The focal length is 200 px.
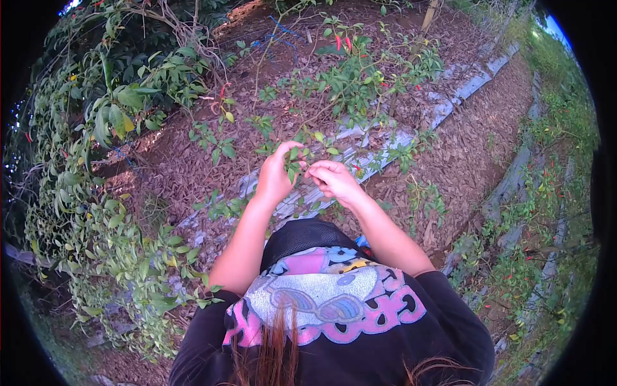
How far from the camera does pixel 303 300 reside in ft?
0.748

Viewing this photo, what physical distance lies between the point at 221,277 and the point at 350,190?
30.3cm

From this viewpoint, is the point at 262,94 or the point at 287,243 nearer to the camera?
the point at 287,243

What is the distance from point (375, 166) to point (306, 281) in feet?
3.936

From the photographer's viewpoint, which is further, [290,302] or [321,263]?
[321,263]

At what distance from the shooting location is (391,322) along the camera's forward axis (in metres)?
0.167

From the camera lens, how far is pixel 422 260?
32.6cm

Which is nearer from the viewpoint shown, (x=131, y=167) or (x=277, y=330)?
(x=277, y=330)

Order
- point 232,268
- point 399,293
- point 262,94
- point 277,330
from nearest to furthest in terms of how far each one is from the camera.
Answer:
point 277,330 < point 399,293 < point 232,268 < point 262,94

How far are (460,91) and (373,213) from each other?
215.0 centimetres

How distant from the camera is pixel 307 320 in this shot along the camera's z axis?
18.7 cm

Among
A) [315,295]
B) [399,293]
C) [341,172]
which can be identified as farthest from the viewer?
[341,172]

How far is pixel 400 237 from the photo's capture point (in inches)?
13.69

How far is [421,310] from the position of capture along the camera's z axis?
0.559 feet

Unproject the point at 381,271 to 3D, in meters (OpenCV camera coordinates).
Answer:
(0.106, 0.108, 0.248)

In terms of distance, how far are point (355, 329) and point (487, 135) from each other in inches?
90.16

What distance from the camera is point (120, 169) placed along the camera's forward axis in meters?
1.749

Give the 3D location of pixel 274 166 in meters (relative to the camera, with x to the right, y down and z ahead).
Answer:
(-0.057, -0.051, 0.356)

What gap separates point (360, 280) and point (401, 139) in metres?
1.392

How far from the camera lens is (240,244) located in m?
0.350

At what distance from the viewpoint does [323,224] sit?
45.2 cm

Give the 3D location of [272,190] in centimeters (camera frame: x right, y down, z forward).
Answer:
(-6.1, -0.7, 36.0)

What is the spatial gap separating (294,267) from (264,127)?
33.2 cm
